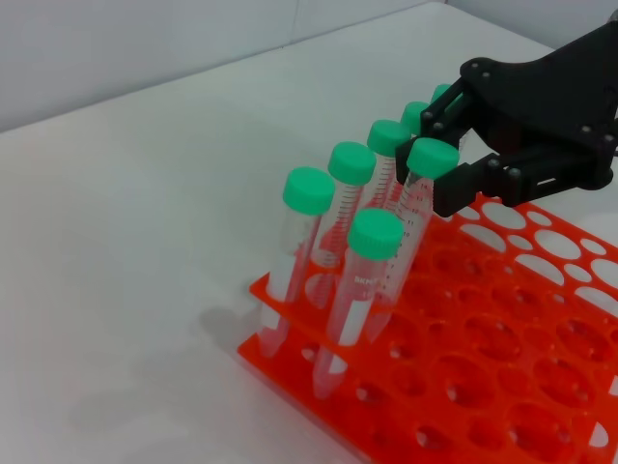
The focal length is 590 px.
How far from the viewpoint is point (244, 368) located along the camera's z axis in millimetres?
302

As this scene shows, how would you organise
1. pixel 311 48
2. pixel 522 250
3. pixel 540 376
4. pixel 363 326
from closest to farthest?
pixel 363 326
pixel 540 376
pixel 522 250
pixel 311 48

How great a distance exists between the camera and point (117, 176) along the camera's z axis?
403 mm

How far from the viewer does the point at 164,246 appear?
35.9 centimetres

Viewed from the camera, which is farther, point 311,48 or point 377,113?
point 311,48

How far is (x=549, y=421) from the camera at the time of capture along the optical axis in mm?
277

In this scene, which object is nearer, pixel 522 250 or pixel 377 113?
pixel 522 250

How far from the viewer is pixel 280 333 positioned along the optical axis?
0.942 feet

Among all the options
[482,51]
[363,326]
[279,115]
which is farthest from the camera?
[482,51]

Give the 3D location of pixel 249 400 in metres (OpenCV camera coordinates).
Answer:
(-0.026, 0.081, 0.289)

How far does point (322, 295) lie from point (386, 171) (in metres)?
0.072

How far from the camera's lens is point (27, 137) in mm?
414

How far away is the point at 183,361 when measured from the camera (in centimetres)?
29.8

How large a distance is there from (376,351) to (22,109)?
0.325 m

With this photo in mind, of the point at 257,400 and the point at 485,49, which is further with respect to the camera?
the point at 485,49

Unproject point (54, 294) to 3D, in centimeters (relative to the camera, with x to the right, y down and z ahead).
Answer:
(-13.1, 3.1, 31.3)

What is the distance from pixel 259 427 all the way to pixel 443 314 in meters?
0.105

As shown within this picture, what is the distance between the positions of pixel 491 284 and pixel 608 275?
0.508 feet

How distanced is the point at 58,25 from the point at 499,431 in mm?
382

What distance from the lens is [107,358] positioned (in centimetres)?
29.0

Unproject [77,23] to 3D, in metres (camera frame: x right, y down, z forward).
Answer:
(-0.162, -0.153, 0.430)

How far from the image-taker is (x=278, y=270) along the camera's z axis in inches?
10.35

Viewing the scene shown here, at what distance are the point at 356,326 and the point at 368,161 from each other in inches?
2.86
